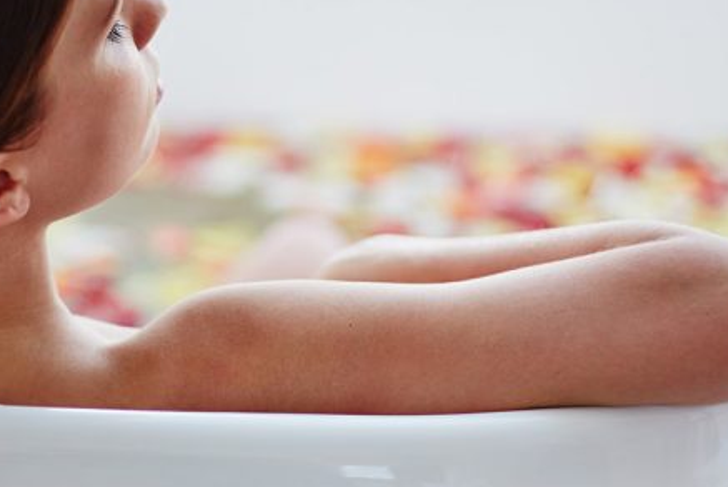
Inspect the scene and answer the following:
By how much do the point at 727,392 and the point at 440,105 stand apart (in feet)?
4.16

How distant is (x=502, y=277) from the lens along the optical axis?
3.59ft

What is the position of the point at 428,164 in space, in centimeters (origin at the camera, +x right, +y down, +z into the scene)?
(8, -10, 226)

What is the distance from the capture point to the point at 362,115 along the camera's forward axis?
2296mm

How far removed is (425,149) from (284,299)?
123cm

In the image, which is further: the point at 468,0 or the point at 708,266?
the point at 468,0

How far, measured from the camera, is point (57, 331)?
1089 mm

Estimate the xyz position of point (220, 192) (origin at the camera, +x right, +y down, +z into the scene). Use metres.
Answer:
(-0.18, -0.06, 2.18)

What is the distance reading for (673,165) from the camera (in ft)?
7.43

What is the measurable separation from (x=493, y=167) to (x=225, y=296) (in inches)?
47.7

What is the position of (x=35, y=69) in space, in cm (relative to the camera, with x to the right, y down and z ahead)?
(-18, -10, 97)

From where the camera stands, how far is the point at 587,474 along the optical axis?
1013mm

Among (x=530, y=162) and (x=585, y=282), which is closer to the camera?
(x=585, y=282)

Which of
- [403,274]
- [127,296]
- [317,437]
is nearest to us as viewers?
[317,437]

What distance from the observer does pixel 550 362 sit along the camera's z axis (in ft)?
3.45

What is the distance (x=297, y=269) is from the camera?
163 cm

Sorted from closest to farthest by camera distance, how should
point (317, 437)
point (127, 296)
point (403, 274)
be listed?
1. point (317, 437)
2. point (403, 274)
3. point (127, 296)

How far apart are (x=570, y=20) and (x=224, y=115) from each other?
1.55ft

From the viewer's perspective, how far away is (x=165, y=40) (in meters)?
2.25

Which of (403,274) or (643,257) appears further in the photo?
(403,274)

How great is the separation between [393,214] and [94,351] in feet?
3.57

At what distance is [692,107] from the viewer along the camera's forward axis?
2294 mm

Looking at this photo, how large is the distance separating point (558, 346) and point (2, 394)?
0.34 meters
